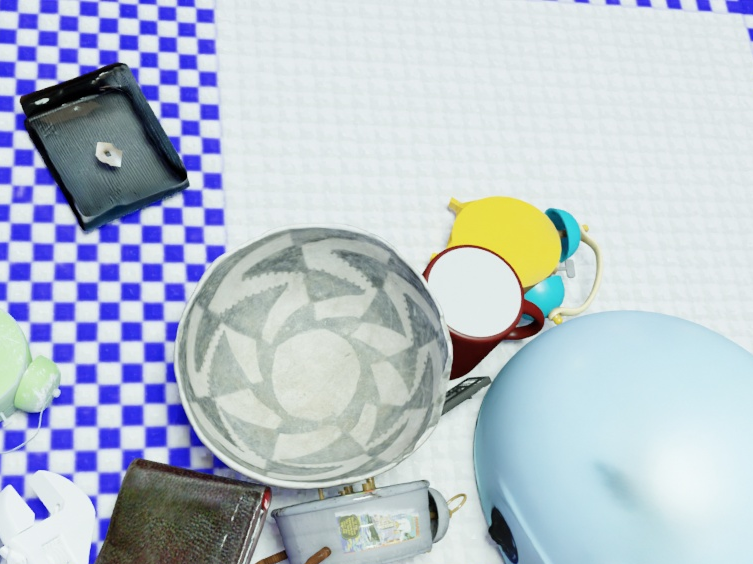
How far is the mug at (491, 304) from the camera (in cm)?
66.2
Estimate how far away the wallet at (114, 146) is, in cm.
68.7
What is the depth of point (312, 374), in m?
0.575
